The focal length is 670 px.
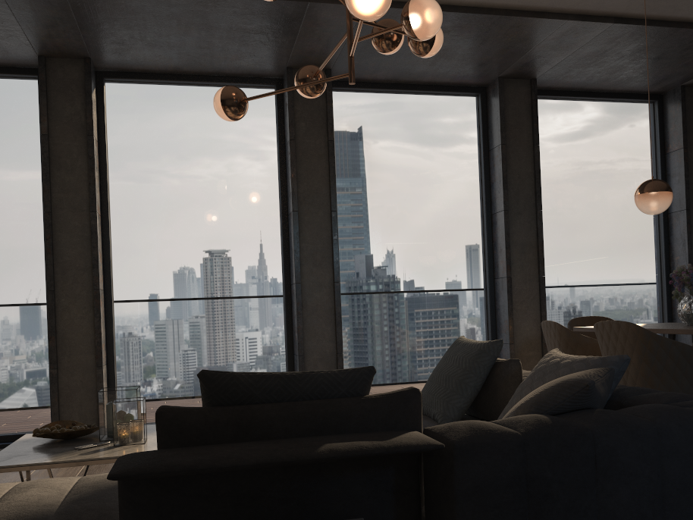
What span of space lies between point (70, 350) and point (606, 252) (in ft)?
16.3

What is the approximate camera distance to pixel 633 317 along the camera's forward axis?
21.6 ft

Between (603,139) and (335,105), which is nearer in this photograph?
(335,105)

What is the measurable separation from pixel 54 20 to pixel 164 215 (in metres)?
1.64

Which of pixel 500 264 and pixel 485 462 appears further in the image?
pixel 500 264

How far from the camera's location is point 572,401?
2.03 meters

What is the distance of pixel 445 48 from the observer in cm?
544

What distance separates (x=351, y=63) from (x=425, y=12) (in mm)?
466

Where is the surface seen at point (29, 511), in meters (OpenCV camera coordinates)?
(-0.95, 0.75, 1.96)

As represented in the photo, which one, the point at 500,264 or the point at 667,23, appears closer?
the point at 667,23

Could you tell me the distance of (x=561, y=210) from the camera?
6.50 metres

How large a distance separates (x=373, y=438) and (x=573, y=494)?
571mm

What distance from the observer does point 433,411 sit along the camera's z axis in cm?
324

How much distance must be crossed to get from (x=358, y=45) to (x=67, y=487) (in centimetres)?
406

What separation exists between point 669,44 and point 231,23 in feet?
11.4

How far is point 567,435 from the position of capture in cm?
183

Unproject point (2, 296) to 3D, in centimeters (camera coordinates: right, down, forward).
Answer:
(-273, 29, 535)

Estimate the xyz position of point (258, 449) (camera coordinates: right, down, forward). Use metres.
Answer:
(-0.23, 0.50, 1.72)

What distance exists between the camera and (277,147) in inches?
234

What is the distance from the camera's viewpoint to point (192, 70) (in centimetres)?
571

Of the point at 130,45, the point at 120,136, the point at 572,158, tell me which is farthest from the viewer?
the point at 572,158

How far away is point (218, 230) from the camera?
5768 millimetres

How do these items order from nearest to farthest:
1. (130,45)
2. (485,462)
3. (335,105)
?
1. (485,462)
2. (130,45)
3. (335,105)
